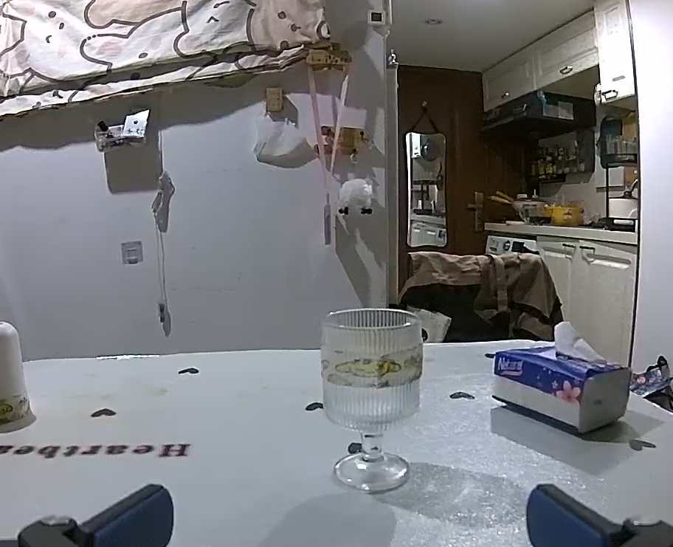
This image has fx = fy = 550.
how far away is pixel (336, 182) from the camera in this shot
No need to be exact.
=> 1.4 m
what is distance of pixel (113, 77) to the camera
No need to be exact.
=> 1.3 m
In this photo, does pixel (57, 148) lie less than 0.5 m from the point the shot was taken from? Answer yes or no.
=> no
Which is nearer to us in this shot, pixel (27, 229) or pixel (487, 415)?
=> pixel (487, 415)
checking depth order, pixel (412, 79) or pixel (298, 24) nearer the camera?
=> pixel (298, 24)
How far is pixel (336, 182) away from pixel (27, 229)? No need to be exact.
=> 0.8 m
